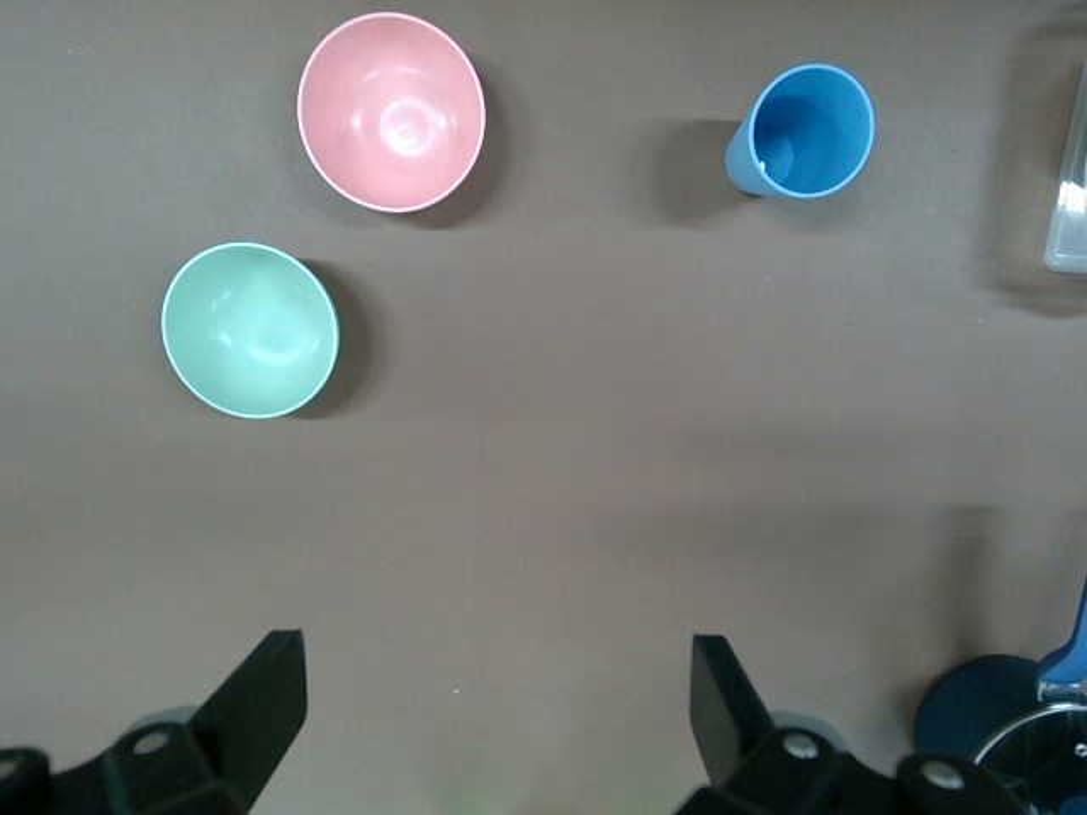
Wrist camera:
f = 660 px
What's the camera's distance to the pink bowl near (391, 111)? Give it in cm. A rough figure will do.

The camera is 51cm from the pink bowl near (391, 111).

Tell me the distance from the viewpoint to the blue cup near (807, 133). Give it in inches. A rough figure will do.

It's roughly 20in from the lens.

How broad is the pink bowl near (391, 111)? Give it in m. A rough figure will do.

Around 0.14m, I'd say.

